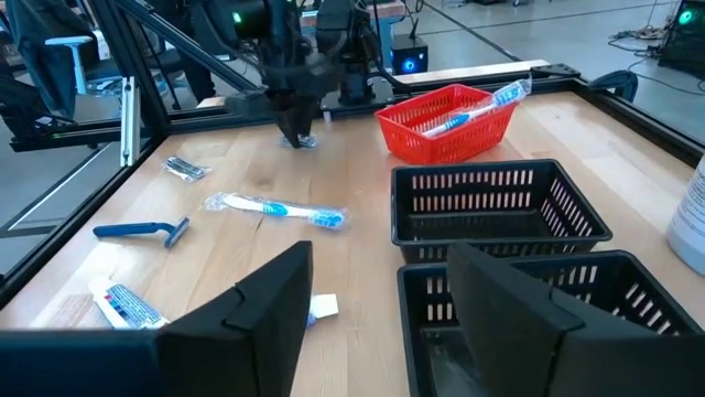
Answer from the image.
* **measured depth of the surface at 534,150:** 45.5 centimetres
* **greater camera distance (the black bins at pixel 496,210, the surface at 79,99):** the surface at 79,99
* **the surface at 28,261 z distance from camera:** 38.3 centimetres
* **the surface at 293,297-the surface at 158,176 closer to camera:** the surface at 293,297
* **estimated depth of the surface at 329,65:** 44.1 centimetres
